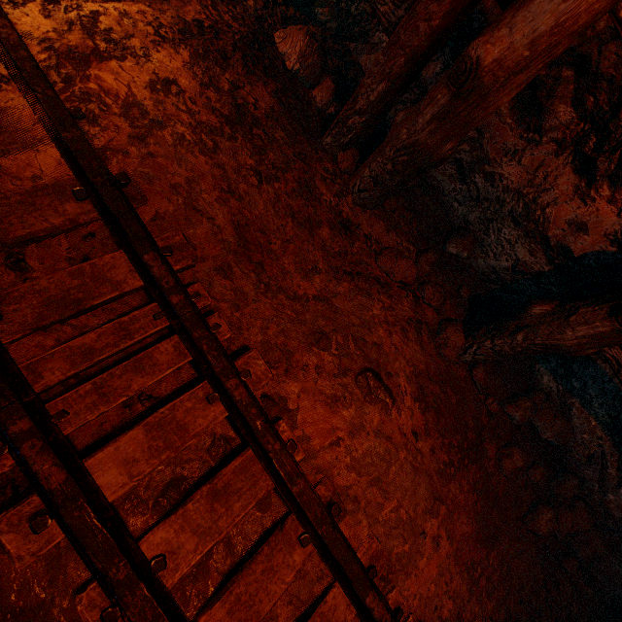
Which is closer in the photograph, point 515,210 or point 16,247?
point 16,247

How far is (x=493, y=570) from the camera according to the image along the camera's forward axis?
223 centimetres

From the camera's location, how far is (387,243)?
8.73 ft

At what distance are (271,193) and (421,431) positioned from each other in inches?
74.8

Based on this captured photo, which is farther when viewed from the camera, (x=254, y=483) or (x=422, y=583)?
(x=422, y=583)

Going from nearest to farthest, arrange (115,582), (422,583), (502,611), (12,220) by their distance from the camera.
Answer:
(115,582) < (12,220) < (422,583) < (502,611)

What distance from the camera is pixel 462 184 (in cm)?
291

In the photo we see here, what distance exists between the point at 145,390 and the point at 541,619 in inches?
131

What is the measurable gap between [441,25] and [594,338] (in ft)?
6.56

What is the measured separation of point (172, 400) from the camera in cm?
147

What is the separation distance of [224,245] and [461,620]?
274cm

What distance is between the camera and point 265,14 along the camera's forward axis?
256cm

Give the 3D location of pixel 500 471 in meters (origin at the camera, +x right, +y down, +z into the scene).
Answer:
(1.54, 1.31, 2.54)

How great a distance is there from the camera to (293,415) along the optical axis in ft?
5.87

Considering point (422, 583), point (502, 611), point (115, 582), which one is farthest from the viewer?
point (502, 611)

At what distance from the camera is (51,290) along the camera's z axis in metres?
1.35

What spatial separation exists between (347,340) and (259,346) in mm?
607

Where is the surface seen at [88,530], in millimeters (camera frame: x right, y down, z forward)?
(-817, 807, 1145)

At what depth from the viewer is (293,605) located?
5.07 feet

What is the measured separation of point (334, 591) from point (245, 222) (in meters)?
2.08

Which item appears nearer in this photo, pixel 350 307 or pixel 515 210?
pixel 350 307

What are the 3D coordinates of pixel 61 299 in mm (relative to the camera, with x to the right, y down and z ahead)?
(-1089, -49, 1358)

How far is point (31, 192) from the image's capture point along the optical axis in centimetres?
141
